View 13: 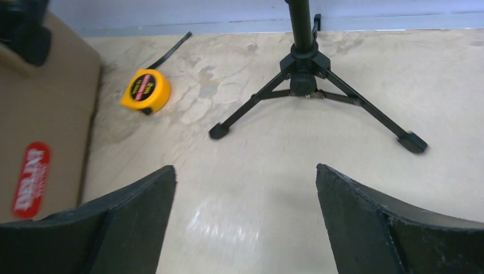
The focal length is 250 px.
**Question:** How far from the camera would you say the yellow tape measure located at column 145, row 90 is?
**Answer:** Judging by eye, the yellow tape measure located at column 145, row 90 is 12.1 in from the camera.

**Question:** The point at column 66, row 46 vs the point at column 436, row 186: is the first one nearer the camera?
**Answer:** No

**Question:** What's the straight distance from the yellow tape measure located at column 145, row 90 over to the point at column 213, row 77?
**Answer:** Straight-line distance, the yellow tape measure located at column 145, row 90 to the point at column 213, row 77: 3.4 in.

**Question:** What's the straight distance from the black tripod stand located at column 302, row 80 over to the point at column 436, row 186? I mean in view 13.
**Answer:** The vector from the black tripod stand located at column 302, row 80 to the point at column 436, row 186 has a length of 5.5 in.

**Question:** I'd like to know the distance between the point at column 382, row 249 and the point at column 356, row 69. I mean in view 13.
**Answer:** A straight line from the point at column 382, row 249 to the point at column 356, row 69 would be 8.6 in long.

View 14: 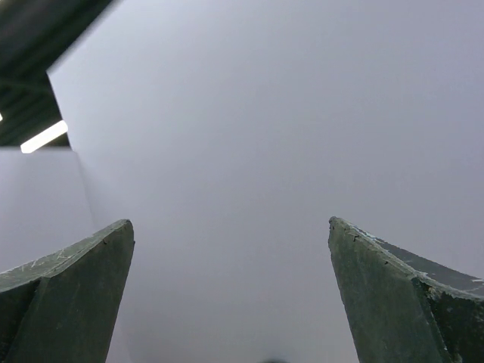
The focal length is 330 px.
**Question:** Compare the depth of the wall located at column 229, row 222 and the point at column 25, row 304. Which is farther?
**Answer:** Of the wall located at column 229, row 222 and the point at column 25, row 304, the one farther from the camera is the wall located at column 229, row 222.

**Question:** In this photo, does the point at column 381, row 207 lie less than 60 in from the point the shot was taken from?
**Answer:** Yes

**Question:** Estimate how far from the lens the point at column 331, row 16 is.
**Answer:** From the viewpoint of this photo, the point at column 331, row 16 is 26.2 in away.

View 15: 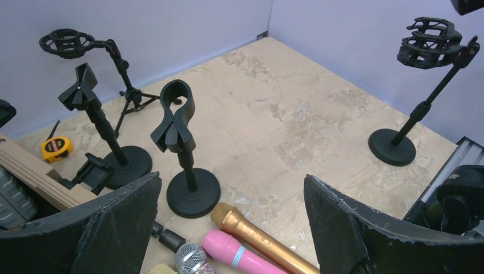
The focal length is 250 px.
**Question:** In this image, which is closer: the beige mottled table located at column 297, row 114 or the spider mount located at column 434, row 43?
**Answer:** For the beige mottled table located at column 297, row 114 versus the spider mount located at column 434, row 43, closer to the camera is the spider mount.

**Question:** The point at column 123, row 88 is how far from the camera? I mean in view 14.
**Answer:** Judging by eye, the point at column 123, row 88 is 35.9 in from the camera.

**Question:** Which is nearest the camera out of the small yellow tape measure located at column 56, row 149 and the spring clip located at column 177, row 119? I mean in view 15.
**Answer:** Of the small yellow tape measure located at column 56, row 149 and the spring clip located at column 177, row 119, the lower depth value goes to the spring clip.

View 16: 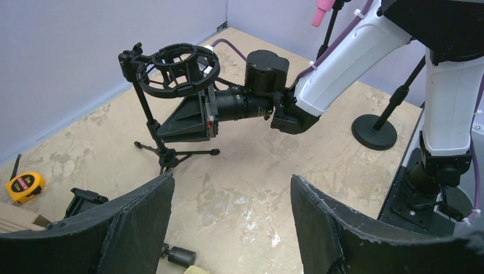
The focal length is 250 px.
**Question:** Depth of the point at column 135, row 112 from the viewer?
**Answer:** The camera is separated from the point at column 135, row 112 by 25.3 in.

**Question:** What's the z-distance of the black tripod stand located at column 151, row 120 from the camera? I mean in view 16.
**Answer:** In camera coordinates, the black tripod stand located at column 151, row 120 has a depth of 15.8 in.

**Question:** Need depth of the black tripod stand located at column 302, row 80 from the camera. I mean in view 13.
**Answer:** The camera sees the black tripod stand located at column 302, row 80 at a depth of 8.2 in.

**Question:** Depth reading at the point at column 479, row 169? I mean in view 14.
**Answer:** The point at column 479, row 169 appears at a camera distance of 22.8 in.

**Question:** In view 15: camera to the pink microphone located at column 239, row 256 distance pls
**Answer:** From where the picture was taken, the pink microphone located at column 239, row 256 is about 15.7 in away.

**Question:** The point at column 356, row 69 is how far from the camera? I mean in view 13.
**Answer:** Relative to the camera, the point at column 356, row 69 sits at a depth of 10.0 in.

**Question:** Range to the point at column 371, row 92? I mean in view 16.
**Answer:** The picture puts the point at column 371, row 92 at a depth of 28.6 in.

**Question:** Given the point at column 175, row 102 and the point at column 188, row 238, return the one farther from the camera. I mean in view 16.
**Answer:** Measured from the camera, the farther of the point at column 175, row 102 and the point at column 188, row 238 is the point at column 175, row 102.

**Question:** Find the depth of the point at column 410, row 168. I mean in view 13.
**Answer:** The point at column 410, row 168 lies at roughly 8.3 in from the camera.

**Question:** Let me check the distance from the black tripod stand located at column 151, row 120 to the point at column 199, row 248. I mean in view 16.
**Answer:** The black tripod stand located at column 151, row 120 and the point at column 199, row 248 sit about 9.6 in from each other.

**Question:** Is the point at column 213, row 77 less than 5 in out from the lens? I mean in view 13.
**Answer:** No

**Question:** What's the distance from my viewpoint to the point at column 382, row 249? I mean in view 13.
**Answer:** The camera sees the point at column 382, row 249 at a depth of 3.1 in.

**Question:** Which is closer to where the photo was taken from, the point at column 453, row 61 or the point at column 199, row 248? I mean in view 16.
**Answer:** Comparing how far the point at column 453, row 61 and the point at column 199, row 248 are from the camera, the nearer is the point at column 453, row 61.

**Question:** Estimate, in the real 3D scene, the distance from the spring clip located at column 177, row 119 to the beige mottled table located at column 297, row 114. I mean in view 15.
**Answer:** The distance separating the spring clip located at column 177, row 119 and the beige mottled table located at column 297, row 114 is roughly 16.7 in.

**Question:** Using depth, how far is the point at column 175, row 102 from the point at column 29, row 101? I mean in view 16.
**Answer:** The distance of the point at column 175, row 102 from the point at column 29, row 101 is about 12.6 in.

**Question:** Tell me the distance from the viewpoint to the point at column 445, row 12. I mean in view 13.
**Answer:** From the lens, the point at column 445, row 12 is about 9.8 in away.

